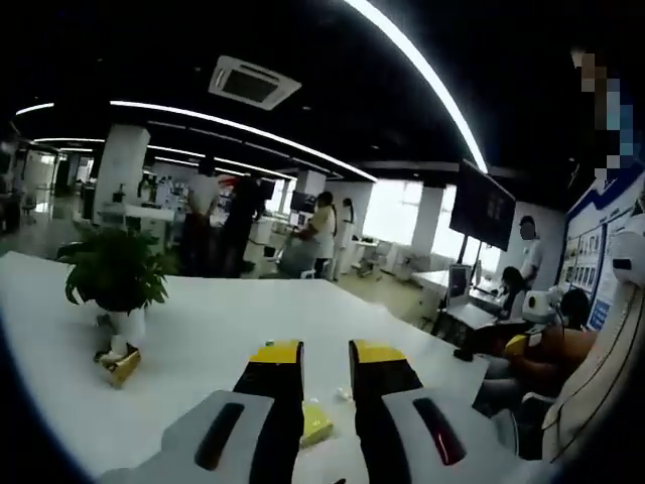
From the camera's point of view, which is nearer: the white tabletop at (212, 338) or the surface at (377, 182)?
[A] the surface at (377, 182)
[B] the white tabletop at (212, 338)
B
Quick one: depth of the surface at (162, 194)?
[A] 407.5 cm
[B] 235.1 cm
A
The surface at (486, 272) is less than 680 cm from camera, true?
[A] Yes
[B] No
A
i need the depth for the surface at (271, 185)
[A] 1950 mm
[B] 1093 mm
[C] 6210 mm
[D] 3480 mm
D
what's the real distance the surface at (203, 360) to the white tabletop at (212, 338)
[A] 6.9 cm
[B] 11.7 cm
B
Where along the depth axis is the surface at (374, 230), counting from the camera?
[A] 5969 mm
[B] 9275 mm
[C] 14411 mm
A
